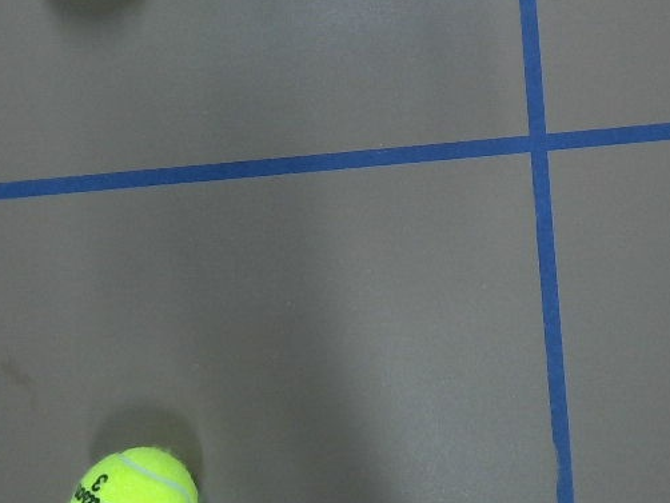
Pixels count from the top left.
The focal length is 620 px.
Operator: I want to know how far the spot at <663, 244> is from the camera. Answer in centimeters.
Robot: 35.8
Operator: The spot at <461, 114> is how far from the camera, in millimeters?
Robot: 363
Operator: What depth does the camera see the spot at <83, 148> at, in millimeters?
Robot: 382
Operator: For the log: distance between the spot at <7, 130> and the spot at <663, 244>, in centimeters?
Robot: 40.4
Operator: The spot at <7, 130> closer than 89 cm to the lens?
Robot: Yes.
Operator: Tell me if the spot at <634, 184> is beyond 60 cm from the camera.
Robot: No.
